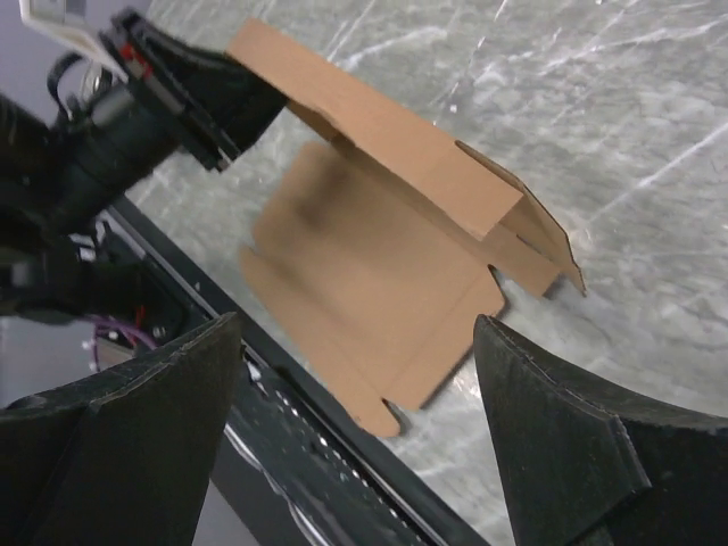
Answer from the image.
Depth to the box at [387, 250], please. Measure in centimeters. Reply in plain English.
Seen from the camera, the box at [387, 250] lies at a depth of 37.0 centimeters.
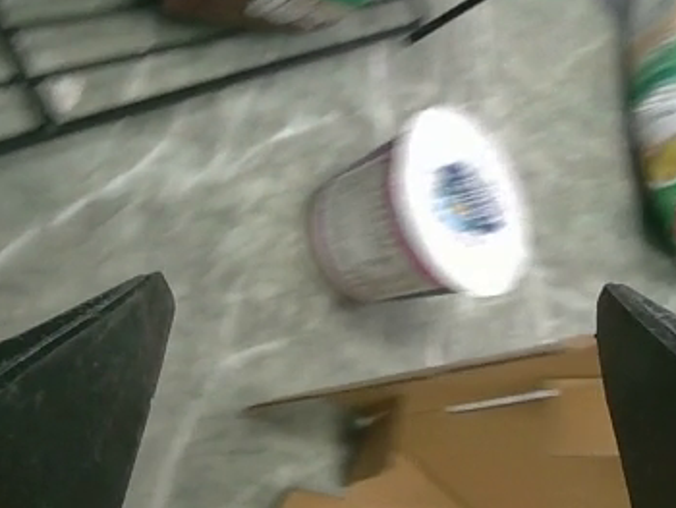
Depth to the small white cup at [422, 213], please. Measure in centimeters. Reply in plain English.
Seen from the camera, the small white cup at [422, 213] lies at a depth of 25.7 centimeters.
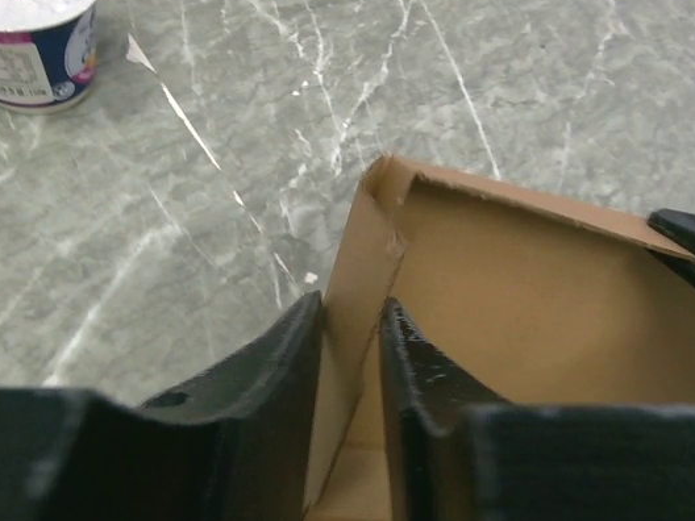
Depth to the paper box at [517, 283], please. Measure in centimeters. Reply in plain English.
Seen from the camera, the paper box at [517, 283] lies at a depth of 19.0 centimeters.
